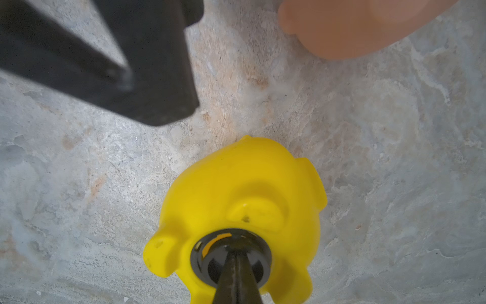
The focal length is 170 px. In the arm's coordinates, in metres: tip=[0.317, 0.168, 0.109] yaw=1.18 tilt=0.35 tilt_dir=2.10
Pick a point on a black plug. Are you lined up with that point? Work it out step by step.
Black plug: at (199, 260)
Spot straight below the gripper: (217, 191)
Gap right in the picture ≈ -0.020 m
Gap up in the picture ≈ 0.004 m
Picture right, in the arm's axes = (cos(yaw), sin(yaw)) = (cos(1.18), sin(1.18)) = (0.381, 0.925)
Picture up, in the arm's axes = (-sin(yaw), cos(yaw)) = (-0.925, 0.381)
Move = gap right × picture right + gap up × picture up = -0.020 × (0.381, 0.925) + 0.004 × (-0.925, 0.381) = (-0.011, -0.017) m
Goal = tip + move = (0.317, 0.168) + (-0.011, -0.017) = (0.306, 0.151) m
Distance to move = √((-0.011)² + (-0.017)²) = 0.02025 m
Lined up (within 0.02 m)? 0.02025 ≥ 0.02, so no
